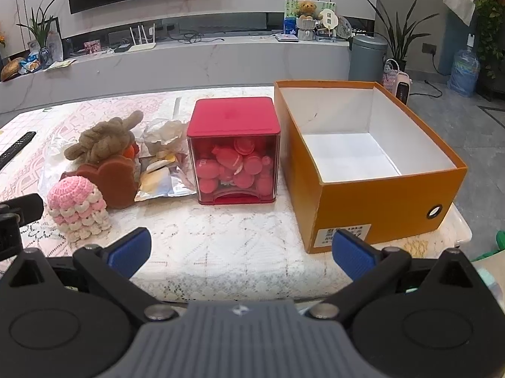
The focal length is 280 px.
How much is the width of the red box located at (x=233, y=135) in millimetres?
Around 112 mm, I'd say.
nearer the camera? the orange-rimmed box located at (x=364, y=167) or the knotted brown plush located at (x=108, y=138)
The knotted brown plush is the nearer one.
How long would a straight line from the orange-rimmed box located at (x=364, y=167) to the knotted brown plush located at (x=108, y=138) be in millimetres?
~414 mm
